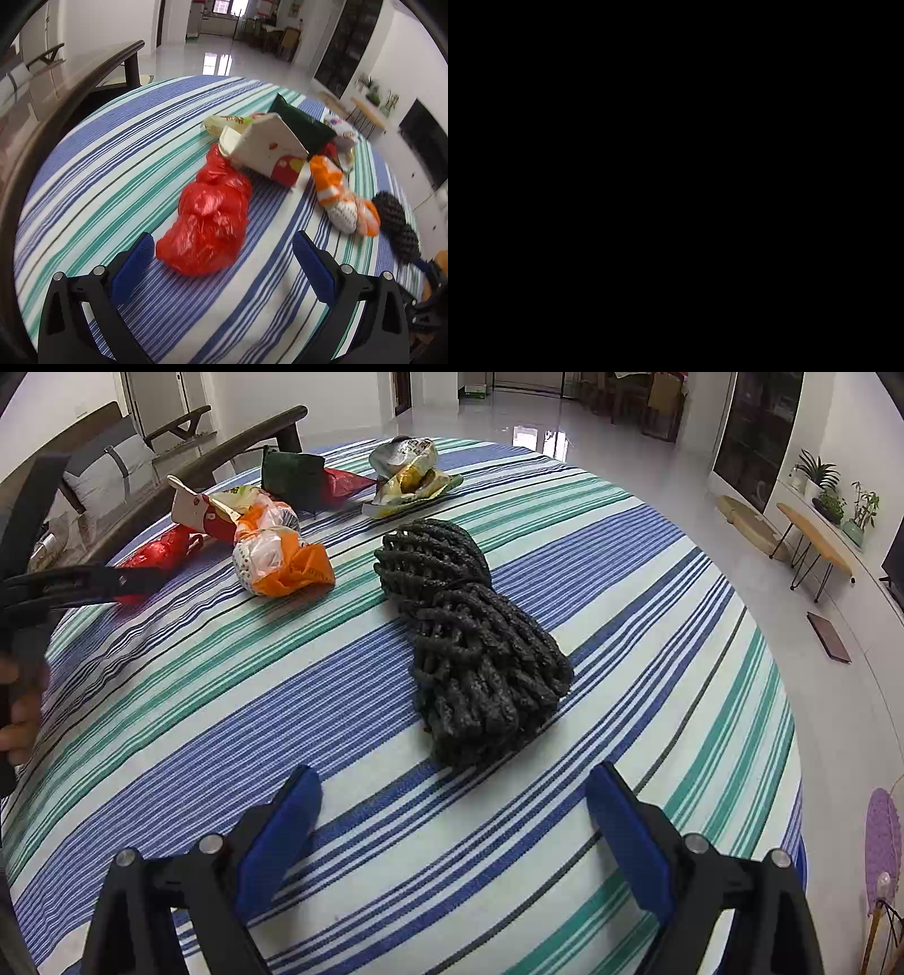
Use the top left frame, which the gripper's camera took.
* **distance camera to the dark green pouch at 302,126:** 16.6 cm
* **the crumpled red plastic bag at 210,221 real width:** 4.8 cm
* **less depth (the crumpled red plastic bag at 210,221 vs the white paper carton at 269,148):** the crumpled red plastic bag
